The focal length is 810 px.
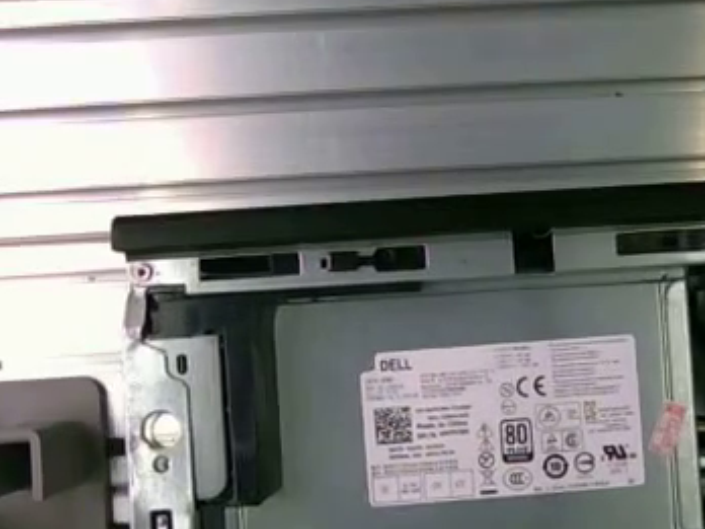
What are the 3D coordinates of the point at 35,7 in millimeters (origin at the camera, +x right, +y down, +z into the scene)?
(-151, -123, 408)

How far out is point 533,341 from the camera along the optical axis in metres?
0.220

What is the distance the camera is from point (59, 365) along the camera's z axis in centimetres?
39.3

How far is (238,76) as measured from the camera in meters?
0.397

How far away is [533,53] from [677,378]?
0.217 meters

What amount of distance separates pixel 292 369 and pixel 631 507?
10.2 cm

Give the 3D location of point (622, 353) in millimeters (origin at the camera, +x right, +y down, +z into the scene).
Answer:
(76, 25, 217)

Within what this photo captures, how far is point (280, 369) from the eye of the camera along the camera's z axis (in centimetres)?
22.5

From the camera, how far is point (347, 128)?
1.281 feet

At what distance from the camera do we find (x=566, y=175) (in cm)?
38.0

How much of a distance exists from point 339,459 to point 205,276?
0.202 feet

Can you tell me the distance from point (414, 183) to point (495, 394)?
7.18 inches

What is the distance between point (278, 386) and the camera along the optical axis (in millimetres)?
225

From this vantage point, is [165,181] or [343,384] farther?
[165,181]

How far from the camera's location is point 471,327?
22.1 cm

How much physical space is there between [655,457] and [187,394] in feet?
0.422

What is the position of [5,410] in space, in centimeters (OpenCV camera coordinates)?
(-16.1, 6.8, 38.8)

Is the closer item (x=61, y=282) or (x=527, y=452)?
(x=527, y=452)

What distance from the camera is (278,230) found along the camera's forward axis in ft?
0.714
